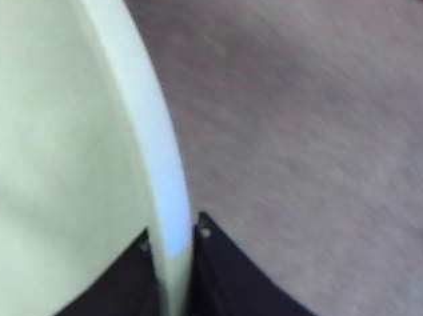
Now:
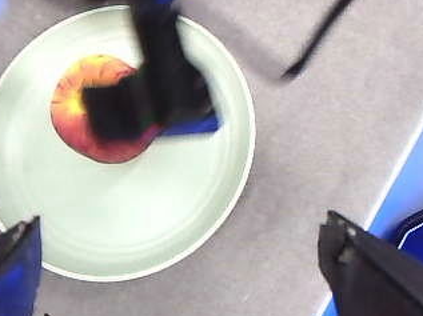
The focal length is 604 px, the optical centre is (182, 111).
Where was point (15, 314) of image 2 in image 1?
on the gripper
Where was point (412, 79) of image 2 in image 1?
out of view
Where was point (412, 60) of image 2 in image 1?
out of view
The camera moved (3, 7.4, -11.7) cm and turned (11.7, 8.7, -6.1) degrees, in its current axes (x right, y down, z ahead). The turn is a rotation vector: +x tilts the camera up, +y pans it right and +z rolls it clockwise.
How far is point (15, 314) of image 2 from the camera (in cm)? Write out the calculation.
In image 1: it moves with the camera, so can't triangulate
Depth ~ 11.3 cm
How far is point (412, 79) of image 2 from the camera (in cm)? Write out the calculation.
In image 1: out of view, so can't triangulate
Depth ~ 41.4 cm
